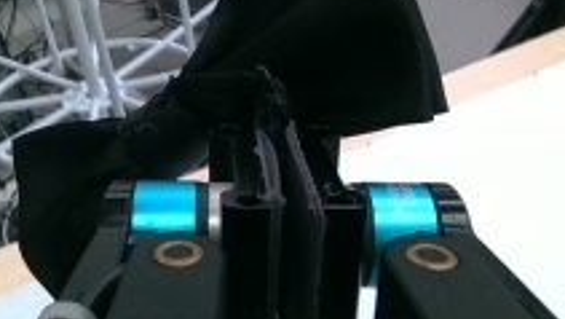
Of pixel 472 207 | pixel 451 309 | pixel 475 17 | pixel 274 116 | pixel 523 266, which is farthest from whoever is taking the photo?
pixel 475 17

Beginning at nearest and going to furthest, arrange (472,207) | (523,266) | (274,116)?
(274,116) → (523,266) → (472,207)

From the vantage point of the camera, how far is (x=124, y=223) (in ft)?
0.274

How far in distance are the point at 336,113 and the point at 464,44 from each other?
77.15 inches

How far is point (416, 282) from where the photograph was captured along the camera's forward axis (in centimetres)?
7.0

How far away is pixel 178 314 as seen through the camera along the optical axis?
0.198 ft

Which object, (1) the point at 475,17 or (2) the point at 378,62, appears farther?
(1) the point at 475,17

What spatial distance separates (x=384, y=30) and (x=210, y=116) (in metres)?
0.038

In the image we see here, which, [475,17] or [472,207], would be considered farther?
[475,17]

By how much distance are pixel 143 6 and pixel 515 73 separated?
195.7cm

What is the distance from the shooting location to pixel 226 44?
12.2 centimetres

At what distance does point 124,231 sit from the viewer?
0.083 meters

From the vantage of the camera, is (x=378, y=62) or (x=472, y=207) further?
(x=472, y=207)

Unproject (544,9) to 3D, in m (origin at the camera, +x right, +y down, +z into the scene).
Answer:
(0.653, -0.380, 1.532)

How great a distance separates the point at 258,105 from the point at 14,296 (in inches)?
14.68

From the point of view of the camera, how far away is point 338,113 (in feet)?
0.382

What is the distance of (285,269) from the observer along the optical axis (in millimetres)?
85

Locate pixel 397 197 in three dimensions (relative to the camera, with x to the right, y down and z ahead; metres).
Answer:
(0.017, 0.005, 0.089)

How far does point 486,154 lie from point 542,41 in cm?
25.7

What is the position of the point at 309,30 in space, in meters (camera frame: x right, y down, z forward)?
(0.005, -0.024, 0.110)

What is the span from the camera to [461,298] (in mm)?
67

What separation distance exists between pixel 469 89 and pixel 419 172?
0.167 metres

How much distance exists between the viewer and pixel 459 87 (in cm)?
63.1
